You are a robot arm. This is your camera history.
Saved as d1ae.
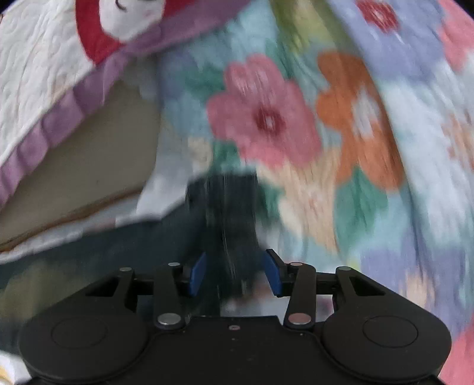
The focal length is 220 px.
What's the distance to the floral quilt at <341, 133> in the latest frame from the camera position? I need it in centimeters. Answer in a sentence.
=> The distance between the lens and the floral quilt at <341, 133> in the latest frame is 25.0 cm.
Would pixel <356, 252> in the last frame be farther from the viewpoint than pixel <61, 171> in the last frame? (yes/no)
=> No
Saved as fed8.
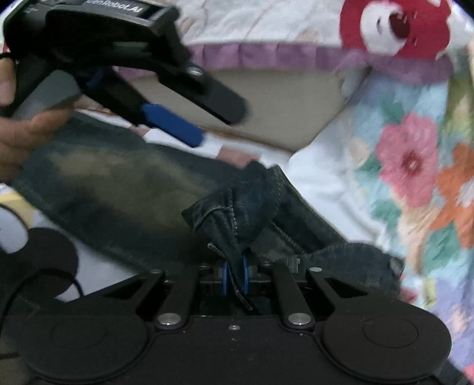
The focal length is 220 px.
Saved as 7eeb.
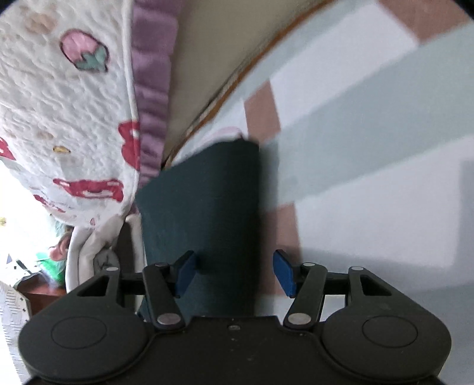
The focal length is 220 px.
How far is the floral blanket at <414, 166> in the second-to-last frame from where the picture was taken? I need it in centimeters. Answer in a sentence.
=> The scene depth at the floral blanket at <414, 166> in the second-to-last frame is 28.4 cm.
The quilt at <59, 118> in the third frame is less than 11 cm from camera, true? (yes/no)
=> No
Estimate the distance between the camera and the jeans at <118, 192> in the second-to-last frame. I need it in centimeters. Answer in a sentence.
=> The jeans at <118, 192> in the second-to-last frame appears at a camera distance of 22.0 cm.
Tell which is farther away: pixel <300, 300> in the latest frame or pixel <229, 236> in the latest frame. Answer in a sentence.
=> Between pixel <229, 236> in the latest frame and pixel <300, 300> in the latest frame, the one that lies farther from the camera is pixel <229, 236> in the latest frame.
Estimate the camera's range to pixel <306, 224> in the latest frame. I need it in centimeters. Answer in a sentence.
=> Relative to the camera, pixel <306, 224> in the latest frame sits at a depth of 15.1 cm.
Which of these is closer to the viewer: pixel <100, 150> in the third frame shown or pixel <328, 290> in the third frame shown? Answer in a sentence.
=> In the depth comparison of pixel <100, 150> in the third frame shown and pixel <328, 290> in the third frame shown, the closer one is pixel <328, 290> in the third frame shown.
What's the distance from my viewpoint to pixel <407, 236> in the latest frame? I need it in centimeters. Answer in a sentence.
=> The camera sees pixel <407, 236> in the latest frame at a depth of 8.9 cm.
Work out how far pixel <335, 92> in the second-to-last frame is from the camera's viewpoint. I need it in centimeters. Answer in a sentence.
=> Measured from the camera, pixel <335, 92> in the second-to-last frame is 32.4 cm away.
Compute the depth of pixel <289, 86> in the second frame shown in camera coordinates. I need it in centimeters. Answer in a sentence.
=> The scene depth at pixel <289, 86> in the second frame shown is 33.5 cm.
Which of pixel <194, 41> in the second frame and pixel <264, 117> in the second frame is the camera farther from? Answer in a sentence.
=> Of the pair pixel <194, 41> in the second frame and pixel <264, 117> in the second frame, the one farther out is pixel <264, 117> in the second frame.
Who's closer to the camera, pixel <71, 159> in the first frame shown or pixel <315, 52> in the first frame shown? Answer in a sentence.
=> Of pixel <71, 159> in the first frame shown and pixel <315, 52> in the first frame shown, the shallower in depth is pixel <315, 52> in the first frame shown.
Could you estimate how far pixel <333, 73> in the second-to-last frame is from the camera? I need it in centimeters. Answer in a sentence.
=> Relative to the camera, pixel <333, 73> in the second-to-last frame sits at a depth of 29.8 cm.
